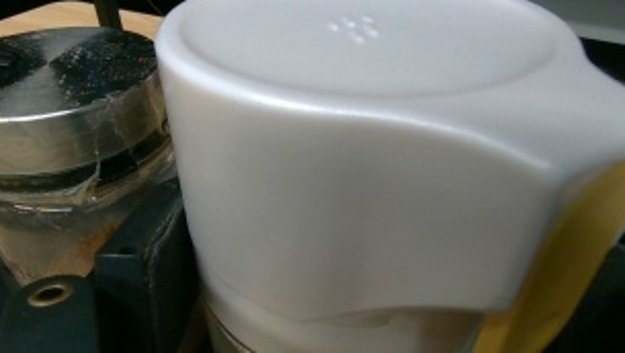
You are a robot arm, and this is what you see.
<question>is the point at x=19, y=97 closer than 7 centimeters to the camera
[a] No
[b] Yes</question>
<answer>a</answer>
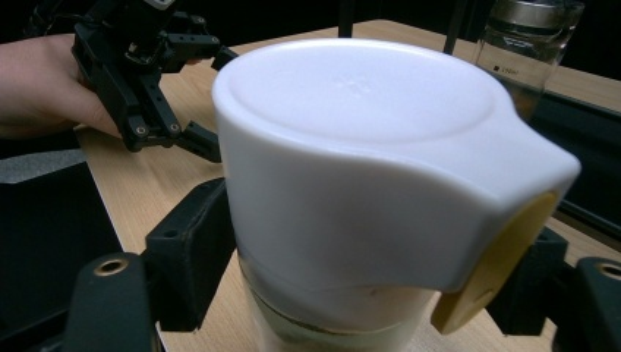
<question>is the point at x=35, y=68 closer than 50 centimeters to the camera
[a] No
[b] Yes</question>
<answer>b</answer>
